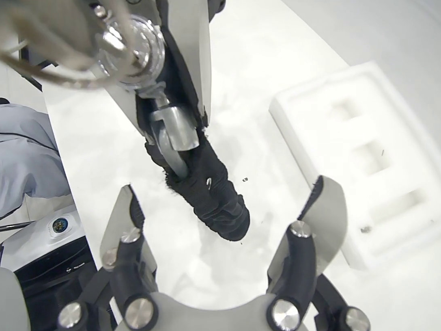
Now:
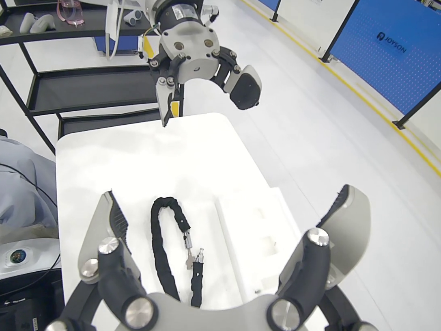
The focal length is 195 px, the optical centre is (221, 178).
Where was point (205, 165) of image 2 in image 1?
[240, 58]
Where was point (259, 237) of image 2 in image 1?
[354, 146]
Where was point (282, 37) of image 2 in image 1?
out of view
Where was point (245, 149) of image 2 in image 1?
[297, 19]
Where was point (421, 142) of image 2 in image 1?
out of view
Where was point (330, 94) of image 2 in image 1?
out of view
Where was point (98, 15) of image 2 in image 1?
out of view
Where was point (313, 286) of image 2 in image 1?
on the gripper
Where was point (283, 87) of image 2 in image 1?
out of view
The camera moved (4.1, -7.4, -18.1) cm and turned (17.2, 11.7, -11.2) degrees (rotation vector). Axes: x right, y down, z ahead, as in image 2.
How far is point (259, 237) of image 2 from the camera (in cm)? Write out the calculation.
In image 1: (354, 146)
Lens distortion: too large to triangulate
Depth ≈ 51.1 cm
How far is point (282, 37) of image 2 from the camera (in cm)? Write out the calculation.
In image 1: out of view, so can't triangulate
Depth ≈ 280.4 cm
